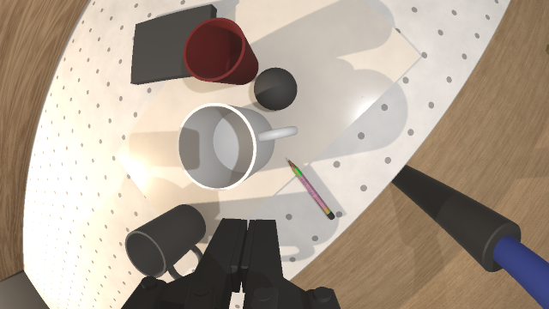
Question: Find out if the ball at (275, 88) is farther than 50 centimetres from the camera
1) No
2) Yes
Answer: 1

Question: Give me the range from the camera to the box at (165, 45).
1) 31.4 centimetres
2) 15.2 centimetres
Answer: 1

Question: Guess how far the cup at (220, 53) is from the lens.
1) 29.2 centimetres
2) 57.4 centimetres
Answer: 1

Question: What is the distance between the camera and the pencil at (311, 190)?
1) 43.8 centimetres
2) 31.2 centimetres
Answer: 2

